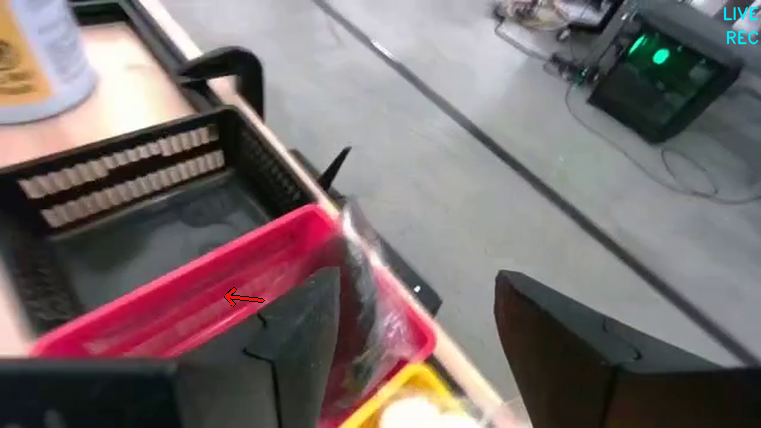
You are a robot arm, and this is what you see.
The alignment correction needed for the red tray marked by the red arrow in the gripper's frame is 10.3 centimeters left and 7.1 centimeters down.
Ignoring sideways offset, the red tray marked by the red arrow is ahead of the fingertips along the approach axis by 10.4 centimeters.
